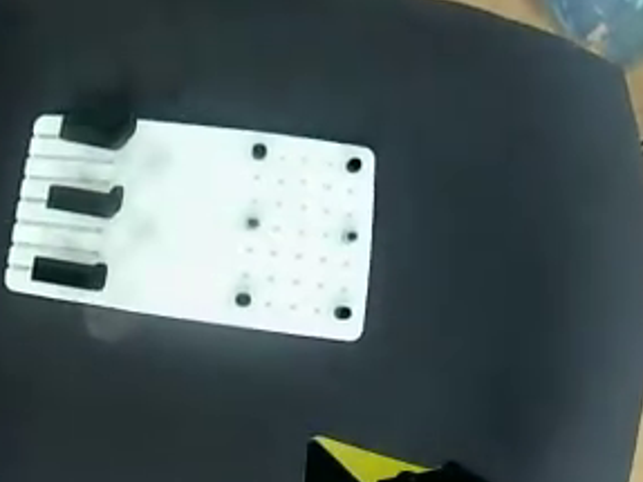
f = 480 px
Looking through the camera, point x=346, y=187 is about 0.39 meters away.
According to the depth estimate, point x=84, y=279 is 0.32 meters from the camera.
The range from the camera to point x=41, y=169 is 0.35 meters.
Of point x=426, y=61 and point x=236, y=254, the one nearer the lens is point x=236, y=254.
